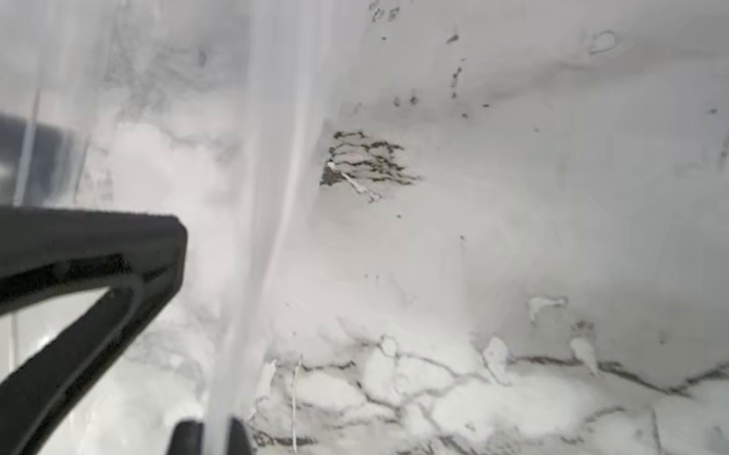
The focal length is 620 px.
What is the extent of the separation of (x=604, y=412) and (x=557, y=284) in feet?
0.09

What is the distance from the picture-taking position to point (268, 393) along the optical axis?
198 mm

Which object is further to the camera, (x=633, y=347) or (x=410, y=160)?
(x=410, y=160)

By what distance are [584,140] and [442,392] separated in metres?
0.07

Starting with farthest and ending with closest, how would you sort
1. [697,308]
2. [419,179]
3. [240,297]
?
[240,297], [419,179], [697,308]

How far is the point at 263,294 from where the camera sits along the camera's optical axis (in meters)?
0.20

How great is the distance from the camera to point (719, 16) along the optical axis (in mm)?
154

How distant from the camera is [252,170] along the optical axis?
206 mm

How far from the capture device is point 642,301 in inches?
6.23

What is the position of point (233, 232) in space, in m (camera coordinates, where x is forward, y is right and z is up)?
(0.208, -0.045, -0.001)

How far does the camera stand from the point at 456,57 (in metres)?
0.18

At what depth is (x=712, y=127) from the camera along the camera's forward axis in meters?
0.15

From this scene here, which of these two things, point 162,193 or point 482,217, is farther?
point 162,193

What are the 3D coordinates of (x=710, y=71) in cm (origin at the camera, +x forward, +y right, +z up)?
(15.5, 7.3, 3.4)

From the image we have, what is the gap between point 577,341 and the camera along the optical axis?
163mm

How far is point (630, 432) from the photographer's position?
0.520ft

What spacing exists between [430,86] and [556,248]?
0.166 feet

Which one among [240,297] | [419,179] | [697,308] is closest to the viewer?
[697,308]

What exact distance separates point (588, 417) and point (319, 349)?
6.8cm

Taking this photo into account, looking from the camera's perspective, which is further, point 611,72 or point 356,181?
point 356,181

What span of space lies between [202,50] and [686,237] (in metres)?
0.15

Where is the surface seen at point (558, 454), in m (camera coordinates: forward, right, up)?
(0.164, 0.040, -0.045)
